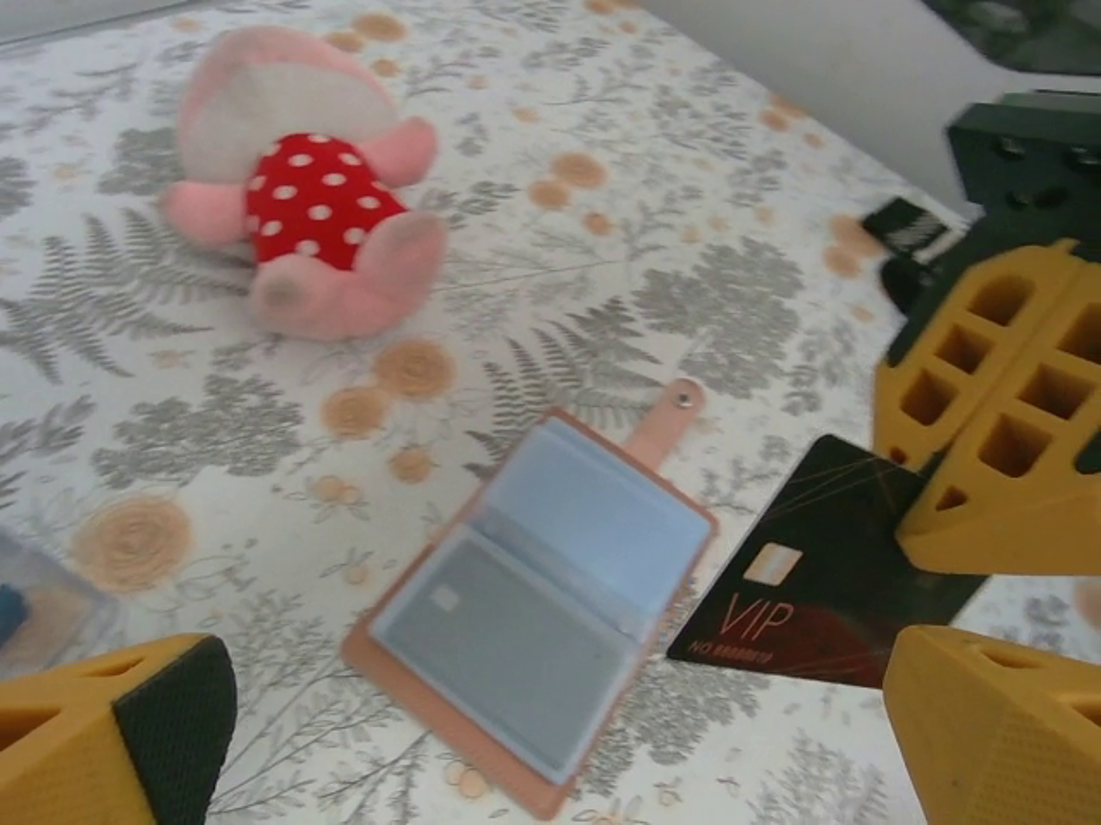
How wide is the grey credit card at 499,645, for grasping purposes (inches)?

2.4 inches

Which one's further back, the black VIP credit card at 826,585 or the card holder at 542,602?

the card holder

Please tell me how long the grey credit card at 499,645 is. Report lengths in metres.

0.095 metres

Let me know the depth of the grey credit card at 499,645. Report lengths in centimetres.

27.5 centimetres

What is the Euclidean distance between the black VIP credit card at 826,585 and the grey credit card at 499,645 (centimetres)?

16.7 centimetres

